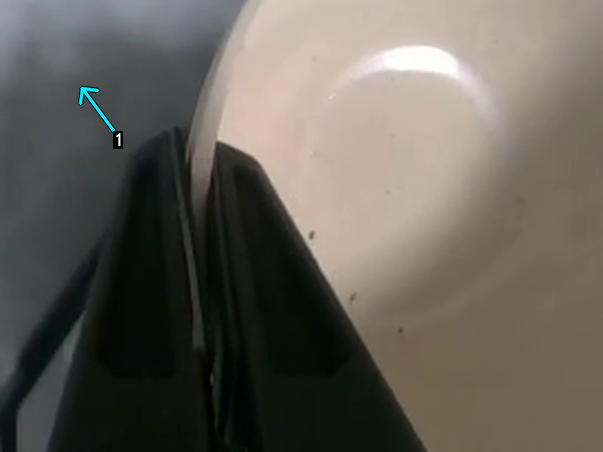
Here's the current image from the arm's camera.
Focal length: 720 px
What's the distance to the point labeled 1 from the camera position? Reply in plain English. About 63.5 cm.
